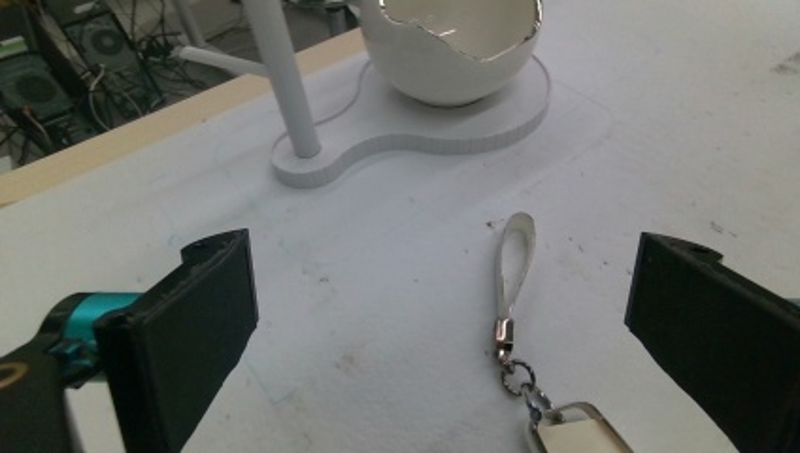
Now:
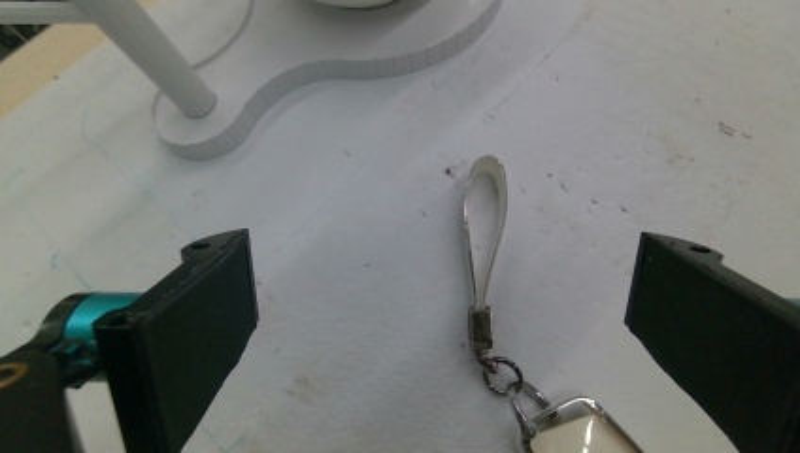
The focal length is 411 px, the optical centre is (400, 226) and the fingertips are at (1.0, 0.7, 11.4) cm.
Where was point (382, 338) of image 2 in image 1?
[419, 336]
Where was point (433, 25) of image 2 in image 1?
[490, 123]
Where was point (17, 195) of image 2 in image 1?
[156, 191]
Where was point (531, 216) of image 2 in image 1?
[552, 265]
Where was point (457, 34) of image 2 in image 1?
[508, 132]
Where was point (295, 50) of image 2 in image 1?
[385, 124]
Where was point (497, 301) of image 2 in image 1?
[518, 322]
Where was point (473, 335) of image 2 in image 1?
[496, 338]
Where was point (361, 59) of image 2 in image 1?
[434, 137]
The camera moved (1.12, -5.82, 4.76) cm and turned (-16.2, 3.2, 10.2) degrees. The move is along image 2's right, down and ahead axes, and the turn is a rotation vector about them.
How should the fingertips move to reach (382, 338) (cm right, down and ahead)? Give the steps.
Match in image 1: (419, 336)
Lens distortion: small
Without the rotation = (419, 336) rotated by (16.2, -3.2, -10.2) degrees = (404, 215)
Parallax in y = 215 - 338 = -123 px
Pixels from centre = 215 - 226 = -11 px
Depth = (focal length * move down - pixels from centre * move ahead) / parallax = (411 * (-5.82) - (-11) * 4.76) / (-123) = (-2392.02 - (-52.36)) / (-123) = -2339.66 / (-123) = 19.0 cm
Right of the camera = (x - centre x) * depth / focal length = (382 - 400) * 19.0 / 411 = -0.8 cm
Down from the camera = (y - centre y) * depth / focal length = (338 - 226) * 19.0 / 411 = 5.2 cm
From the fingertips = (right, down, depth) - fingertips = (-0.8, 5.2, 19.0) - (1.0, 0.7, 11.4) = (-1.8, 4.5, 7.6) cm
Between the fingers? no
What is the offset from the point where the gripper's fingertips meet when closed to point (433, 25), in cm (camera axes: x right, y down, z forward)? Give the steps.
Match in image 1: (490, 123)
Lens distortion: small
Without the rotation = (490, 123) rotated by (16.2, -3.2, -10.2) degrees = (443, -26)
Parallax in y = -26 - 25 = -51 px
Pixels from centre = -26 - 226 = -252 px
Depth = (focal length * move down - pixels from centre * move ahead) / parallax = (411 * (-5.82) - (-252) * 4.76) / (-51) = (-2392.02 - (-1199.52)) / (-51) = -1192.5 / (-51) = 23.4 cm
Right of the camera = (x - centre x) * depth / focal length = (433 - 400) * 23.4 / 411 = 1.9 cm
Down from the camera = (y - centre y) * depth / focal length = (25 - 226) * 23.4 / 411 = -11.4 cm
From the fingertips = (right, down, depth) - fingertips = (1.9, -11.4, 23.4) - (1.0, 0.7, 11.4) = (0.9, -12.1, 12.0) cm
Between the fingers? no
